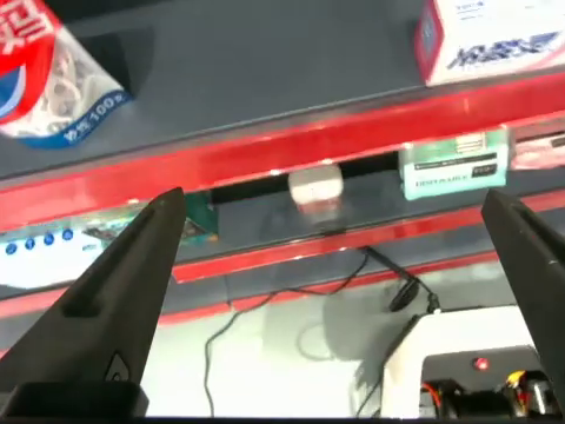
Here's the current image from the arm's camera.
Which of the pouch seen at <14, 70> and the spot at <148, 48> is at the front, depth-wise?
The pouch seen at <14, 70>.
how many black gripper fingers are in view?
two
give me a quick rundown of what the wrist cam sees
Dark grey shelves with red front edges hold packaged goods, including a red, white and blue bag at upper left and a green and white pack at right. Black gripper parts come in from the lower sides. Below the shelves is a pale floor with a black cable and a white-framed device at lower right.
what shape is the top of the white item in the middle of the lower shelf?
roughly round
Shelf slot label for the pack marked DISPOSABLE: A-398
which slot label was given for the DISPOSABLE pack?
The slot label for that pack is A-398.
